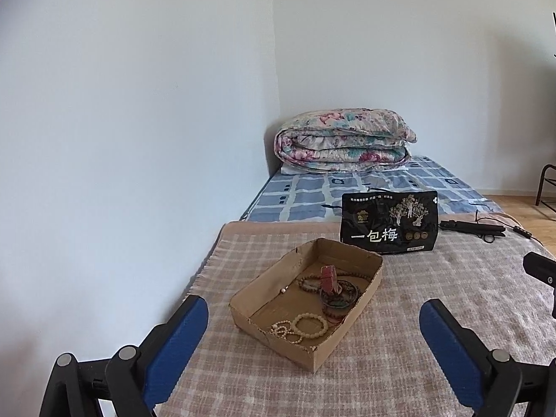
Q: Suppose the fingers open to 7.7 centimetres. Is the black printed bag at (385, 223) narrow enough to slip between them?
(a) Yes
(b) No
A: (b)
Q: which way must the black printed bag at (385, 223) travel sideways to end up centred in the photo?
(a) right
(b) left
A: (b)
